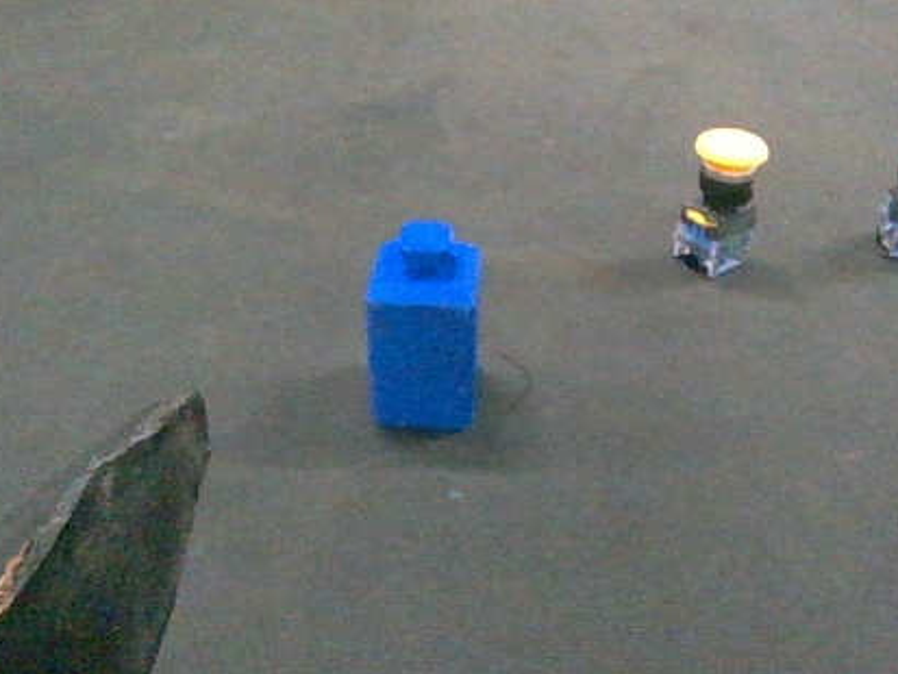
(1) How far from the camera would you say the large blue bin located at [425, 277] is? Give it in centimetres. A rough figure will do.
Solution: about 37 centimetres
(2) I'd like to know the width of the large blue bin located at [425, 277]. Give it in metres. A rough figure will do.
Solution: about 0.05 metres
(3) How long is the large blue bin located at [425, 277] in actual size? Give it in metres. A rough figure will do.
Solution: about 0.10 metres
